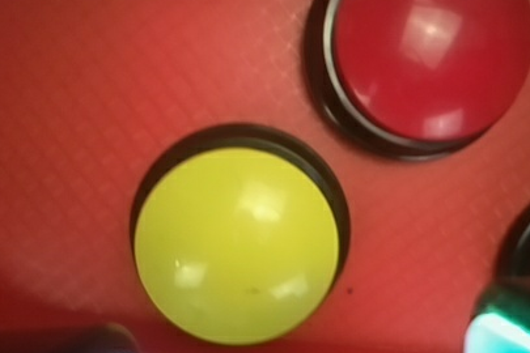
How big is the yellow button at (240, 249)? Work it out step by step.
Real size: about 6.8 cm
Edge pixels: (172, 168), (300, 322)
Apparent size = sqrt((300 - 172)^2 + (322 - 168)^2) = 200 px
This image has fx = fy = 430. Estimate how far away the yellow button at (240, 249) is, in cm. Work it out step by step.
Depth = focal length * real size / apparent size = 430 * 6.8 / 200 = 14.6 cm
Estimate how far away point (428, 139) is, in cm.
14.7
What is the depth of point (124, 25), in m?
0.161
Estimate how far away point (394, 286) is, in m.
0.187
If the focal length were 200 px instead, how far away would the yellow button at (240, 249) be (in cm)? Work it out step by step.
Depth = focal length * real size / apparent size = 200 * 6.8 / 200 = 6.8 cm
